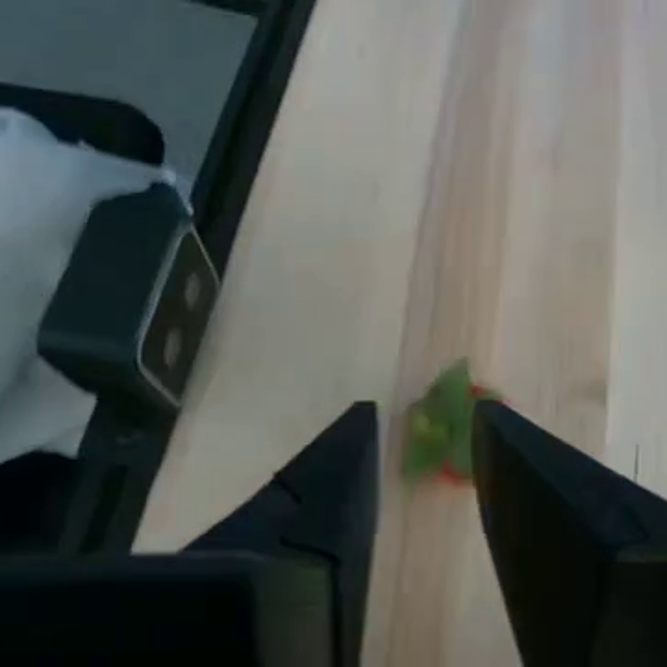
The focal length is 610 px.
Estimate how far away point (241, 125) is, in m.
0.230
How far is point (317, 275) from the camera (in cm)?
21.3
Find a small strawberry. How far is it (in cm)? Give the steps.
Location: (443, 430)
Opposite edges: (427, 479), (468, 358)
Span in the image = sqrt((468 - 427)**2 + (479 - 358)**2) = 128 px
Real span ~ 4.4 cm
Distance from the camera = focal length * real span / span in the image = 610 * 4.4 / 128 = 21.0 cm
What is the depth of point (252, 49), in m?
0.244
